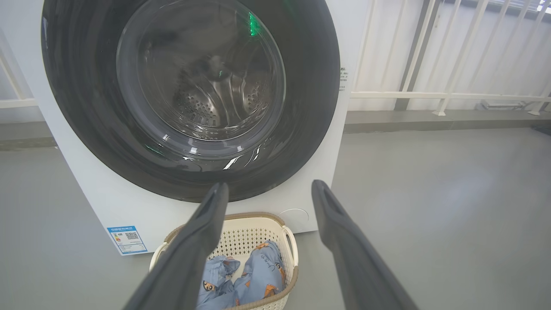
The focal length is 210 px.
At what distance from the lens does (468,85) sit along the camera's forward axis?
56.58 inches

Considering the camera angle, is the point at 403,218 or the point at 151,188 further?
the point at 403,218

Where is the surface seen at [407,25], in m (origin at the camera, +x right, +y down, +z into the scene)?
(0.778, -0.733, 1.219)

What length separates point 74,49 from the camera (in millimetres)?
303

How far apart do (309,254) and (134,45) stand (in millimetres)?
627

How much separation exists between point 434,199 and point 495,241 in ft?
0.715

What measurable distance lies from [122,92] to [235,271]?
47.5 centimetres

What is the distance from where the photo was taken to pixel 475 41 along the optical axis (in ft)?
4.247

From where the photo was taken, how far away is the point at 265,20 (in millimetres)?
345

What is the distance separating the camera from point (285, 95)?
0.427 metres

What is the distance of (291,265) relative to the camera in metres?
0.456

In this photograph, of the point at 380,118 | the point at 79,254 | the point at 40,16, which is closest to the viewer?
the point at 40,16

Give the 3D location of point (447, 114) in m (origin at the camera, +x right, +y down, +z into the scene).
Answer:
(1.227, -0.257, 1.494)

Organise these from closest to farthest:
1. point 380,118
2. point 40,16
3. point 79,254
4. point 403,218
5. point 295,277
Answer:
1. point 40,16
2. point 295,277
3. point 79,254
4. point 403,218
5. point 380,118

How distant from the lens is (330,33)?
1.095ft

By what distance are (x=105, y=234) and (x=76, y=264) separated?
10.0cm

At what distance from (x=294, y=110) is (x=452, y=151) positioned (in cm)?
122.0

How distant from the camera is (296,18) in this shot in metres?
0.328

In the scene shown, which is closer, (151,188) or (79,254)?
(151,188)

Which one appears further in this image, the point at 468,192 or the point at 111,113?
the point at 468,192

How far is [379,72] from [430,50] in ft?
1.106

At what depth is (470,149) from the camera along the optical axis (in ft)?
3.936

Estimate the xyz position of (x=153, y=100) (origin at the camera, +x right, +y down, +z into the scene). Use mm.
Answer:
(-235, -98, 411)
